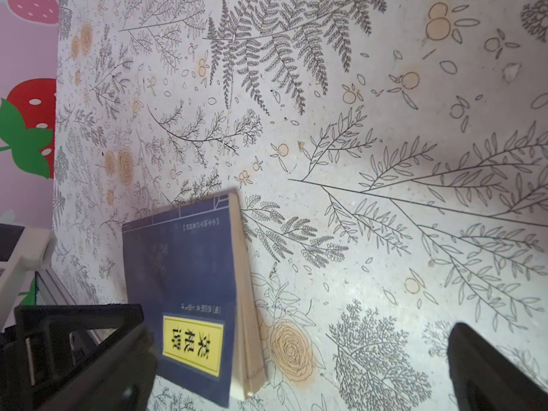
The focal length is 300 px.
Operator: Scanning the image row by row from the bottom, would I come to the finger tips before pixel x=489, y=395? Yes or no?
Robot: no
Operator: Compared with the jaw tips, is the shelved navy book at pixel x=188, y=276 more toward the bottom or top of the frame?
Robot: top
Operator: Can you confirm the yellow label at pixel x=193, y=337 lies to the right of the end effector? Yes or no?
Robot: no
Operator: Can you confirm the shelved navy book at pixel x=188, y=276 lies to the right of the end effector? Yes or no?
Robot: no
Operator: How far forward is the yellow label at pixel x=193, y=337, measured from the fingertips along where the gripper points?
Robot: 9.8 centimeters
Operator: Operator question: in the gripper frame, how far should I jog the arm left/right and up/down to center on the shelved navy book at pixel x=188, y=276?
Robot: left: 9.9 centimeters; down: 9.7 centimeters
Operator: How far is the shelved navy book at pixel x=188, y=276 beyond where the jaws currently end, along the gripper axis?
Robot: 12.7 centimeters
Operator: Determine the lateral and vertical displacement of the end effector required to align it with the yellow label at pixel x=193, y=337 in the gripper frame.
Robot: left: 9.0 centimeters; down: 13.1 centimeters
